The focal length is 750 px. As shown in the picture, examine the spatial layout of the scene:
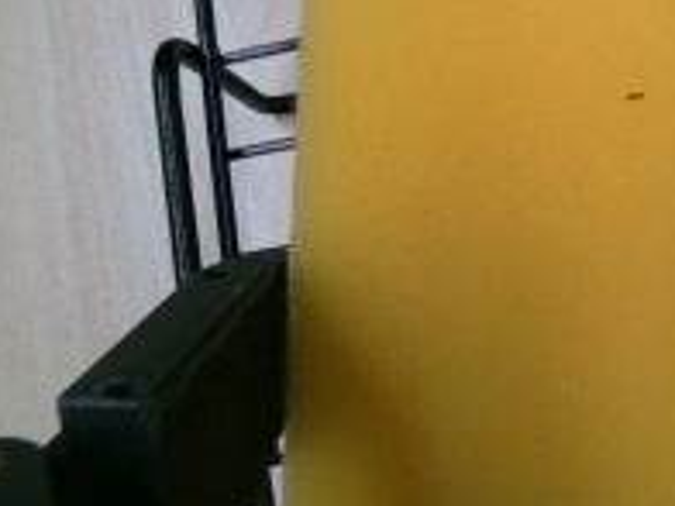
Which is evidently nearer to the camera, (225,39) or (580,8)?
(580,8)

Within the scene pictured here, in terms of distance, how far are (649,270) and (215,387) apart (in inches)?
1.77

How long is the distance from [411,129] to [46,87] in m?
0.13

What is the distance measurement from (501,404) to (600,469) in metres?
0.01

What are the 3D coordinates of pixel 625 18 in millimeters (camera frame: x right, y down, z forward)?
(30, -25, 75)

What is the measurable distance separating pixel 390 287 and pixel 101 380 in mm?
29

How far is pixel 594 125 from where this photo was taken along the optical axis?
7.6cm

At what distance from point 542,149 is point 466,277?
1.6 centimetres

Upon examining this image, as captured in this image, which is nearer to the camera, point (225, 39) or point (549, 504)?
point (549, 504)

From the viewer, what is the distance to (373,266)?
8.2cm

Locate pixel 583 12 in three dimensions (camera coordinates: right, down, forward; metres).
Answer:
(0.026, -0.026, 0.076)

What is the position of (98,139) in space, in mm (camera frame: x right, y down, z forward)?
(-53, -26, 185)

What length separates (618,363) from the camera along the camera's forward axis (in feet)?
0.24

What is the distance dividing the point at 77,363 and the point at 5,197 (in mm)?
42

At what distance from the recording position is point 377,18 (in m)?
0.08

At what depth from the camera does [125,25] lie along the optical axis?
184 mm

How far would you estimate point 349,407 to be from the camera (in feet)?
0.27

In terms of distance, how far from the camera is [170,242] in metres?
0.18

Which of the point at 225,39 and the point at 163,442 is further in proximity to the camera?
the point at 225,39

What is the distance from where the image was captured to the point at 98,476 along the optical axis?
69 millimetres

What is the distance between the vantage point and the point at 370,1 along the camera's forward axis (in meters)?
0.08
